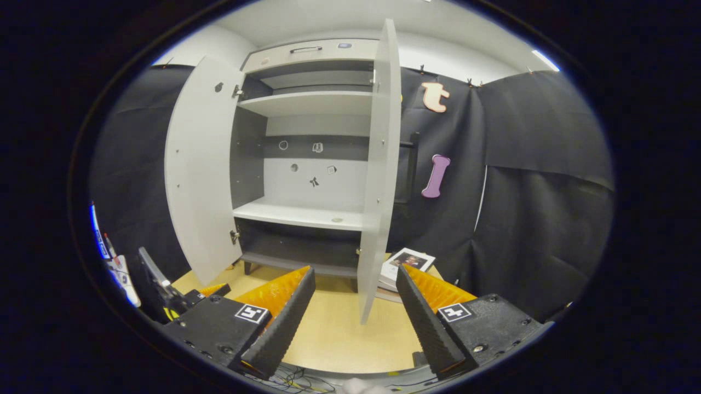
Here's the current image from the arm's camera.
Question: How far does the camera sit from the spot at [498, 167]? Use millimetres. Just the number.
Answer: 723

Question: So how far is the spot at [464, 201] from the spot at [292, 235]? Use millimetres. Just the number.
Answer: 979

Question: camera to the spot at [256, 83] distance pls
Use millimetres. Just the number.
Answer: 437

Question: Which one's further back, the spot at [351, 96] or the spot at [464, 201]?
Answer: spot at [464, 201]

